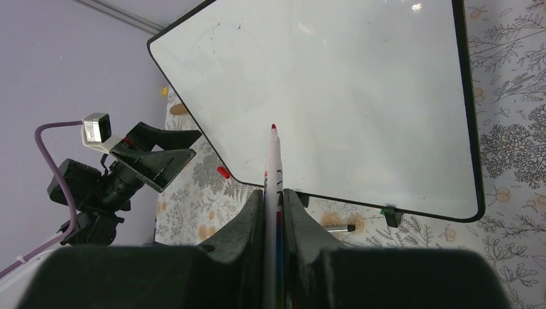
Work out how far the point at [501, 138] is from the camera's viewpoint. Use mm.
300

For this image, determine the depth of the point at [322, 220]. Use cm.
44

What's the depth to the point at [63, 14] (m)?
0.78

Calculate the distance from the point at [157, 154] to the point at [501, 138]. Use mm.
457

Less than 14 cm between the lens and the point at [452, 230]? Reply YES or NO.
NO

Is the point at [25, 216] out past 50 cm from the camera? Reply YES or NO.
YES

